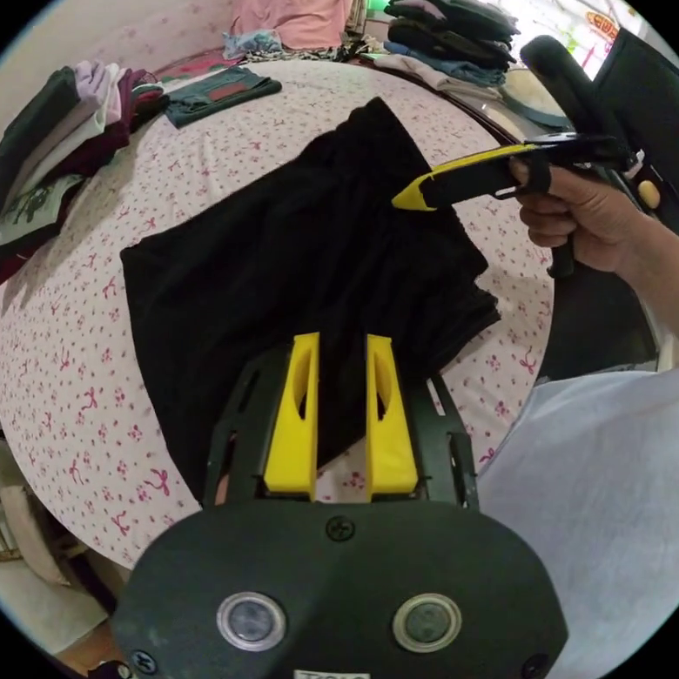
<question>Work out how far pixel column 460, row 332 is from the camera's viewpoint. Report lengths in mm.</question>
<answer>266</answer>
<question>Work out how far pixel column 333, row 433 is from the camera's viewpoint. Report lengths in mm.</question>
<answer>223</answer>
<question>Work out how far pixel column 125, row 311 is from the camera's viewpoint. Report lengths in mm.</question>
<answer>255</answer>
<question>Work out how far pixel column 345, row 483 is from the camera's viewpoint. Report lengths in mm.</question>
<answer>221</answer>
<question>Work out how far pixel column 131, row 298 is from the camera's viewpoint. Report lengths in mm.</question>
<answer>250</answer>
<question>Work out how far pixel column 450, row 153 is from the camera's viewpoint. Report lengths in mm.</question>
<answer>395</answer>
<question>depth of pixel column 538, row 391
Report lengths in mm.</question>
<answer>260</answer>
